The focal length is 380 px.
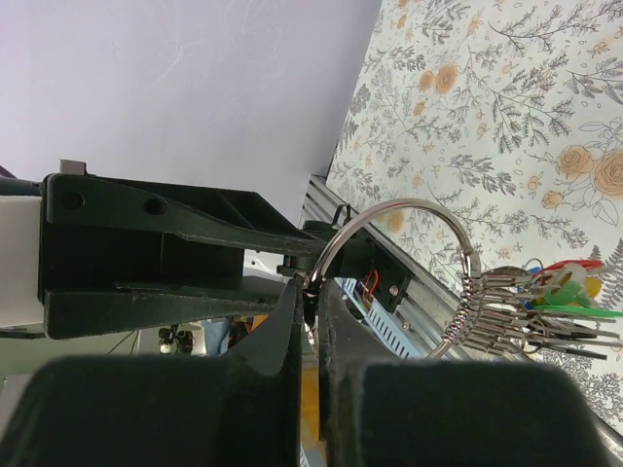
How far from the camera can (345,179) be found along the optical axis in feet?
2.352

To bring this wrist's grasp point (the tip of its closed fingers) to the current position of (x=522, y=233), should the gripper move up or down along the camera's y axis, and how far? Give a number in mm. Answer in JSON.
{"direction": "up", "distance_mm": 24}

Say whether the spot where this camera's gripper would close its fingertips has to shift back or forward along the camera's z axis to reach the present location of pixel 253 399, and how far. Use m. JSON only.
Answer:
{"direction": "back", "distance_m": 0.112}

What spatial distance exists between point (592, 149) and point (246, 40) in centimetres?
58.3

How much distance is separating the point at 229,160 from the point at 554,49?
57.7cm

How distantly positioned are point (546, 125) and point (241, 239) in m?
0.348

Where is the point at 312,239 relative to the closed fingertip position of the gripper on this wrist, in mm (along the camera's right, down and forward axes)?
(0, -18, 24)

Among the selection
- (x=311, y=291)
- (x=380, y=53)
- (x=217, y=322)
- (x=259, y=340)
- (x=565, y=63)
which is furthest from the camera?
(x=217, y=322)

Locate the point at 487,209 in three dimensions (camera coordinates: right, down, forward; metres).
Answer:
(0.192, -0.032, 0.422)

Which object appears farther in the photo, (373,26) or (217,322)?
(217,322)

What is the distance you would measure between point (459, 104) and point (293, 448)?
19.39 inches

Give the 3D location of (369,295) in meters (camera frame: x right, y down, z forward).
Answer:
(0.086, 0.091, 0.606)

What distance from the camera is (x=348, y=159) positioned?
714 mm

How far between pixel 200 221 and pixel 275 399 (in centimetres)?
13.1

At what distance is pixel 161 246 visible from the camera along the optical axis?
0.644 ft

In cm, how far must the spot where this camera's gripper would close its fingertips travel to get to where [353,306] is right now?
50.9

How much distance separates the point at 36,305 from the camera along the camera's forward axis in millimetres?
174

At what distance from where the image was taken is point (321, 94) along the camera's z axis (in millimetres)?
777

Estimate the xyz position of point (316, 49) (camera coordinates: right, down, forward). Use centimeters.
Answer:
(0.4, -36.5, 73.2)

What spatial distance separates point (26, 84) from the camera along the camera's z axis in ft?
1.976

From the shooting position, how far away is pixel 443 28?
1.695 feet

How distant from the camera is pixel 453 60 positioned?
1.622ft

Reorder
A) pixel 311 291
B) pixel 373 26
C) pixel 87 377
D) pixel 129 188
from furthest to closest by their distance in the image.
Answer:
1. pixel 373 26
2. pixel 129 188
3. pixel 311 291
4. pixel 87 377

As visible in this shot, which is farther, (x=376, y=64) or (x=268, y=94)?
(x=268, y=94)

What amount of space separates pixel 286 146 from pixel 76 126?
385mm

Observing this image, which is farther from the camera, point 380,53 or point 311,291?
point 380,53

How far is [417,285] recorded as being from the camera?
0.513m
